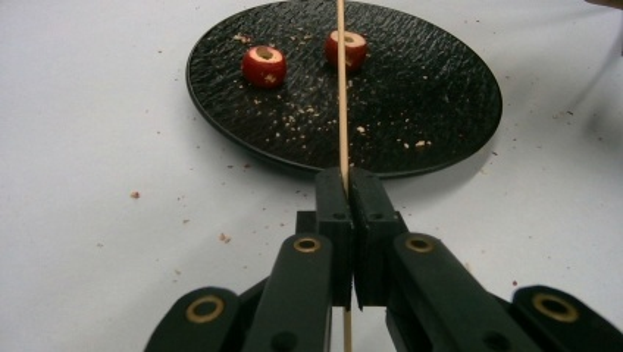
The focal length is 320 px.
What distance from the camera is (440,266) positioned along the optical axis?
0.204 feet

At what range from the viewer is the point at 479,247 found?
157mm

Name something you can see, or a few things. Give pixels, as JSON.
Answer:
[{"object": "skewer", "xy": [341, 88]}]

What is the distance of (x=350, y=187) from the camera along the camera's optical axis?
96 mm

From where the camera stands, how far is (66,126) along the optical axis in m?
0.192

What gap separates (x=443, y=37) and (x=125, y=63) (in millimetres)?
249

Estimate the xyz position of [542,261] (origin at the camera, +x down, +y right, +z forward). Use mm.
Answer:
(42, 113, 154)

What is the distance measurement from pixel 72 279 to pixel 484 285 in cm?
18.0

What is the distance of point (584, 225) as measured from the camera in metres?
0.170

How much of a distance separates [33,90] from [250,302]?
9.57 inches

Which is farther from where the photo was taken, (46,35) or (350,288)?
(46,35)

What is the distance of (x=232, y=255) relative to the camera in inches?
5.74

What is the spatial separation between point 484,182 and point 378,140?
6.7 cm

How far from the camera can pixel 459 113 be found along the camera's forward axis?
0.201m

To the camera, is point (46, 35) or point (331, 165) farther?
point (46, 35)

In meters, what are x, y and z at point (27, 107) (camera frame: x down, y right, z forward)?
(-0.044, -0.180, 0.200)

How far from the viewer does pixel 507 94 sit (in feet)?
0.813
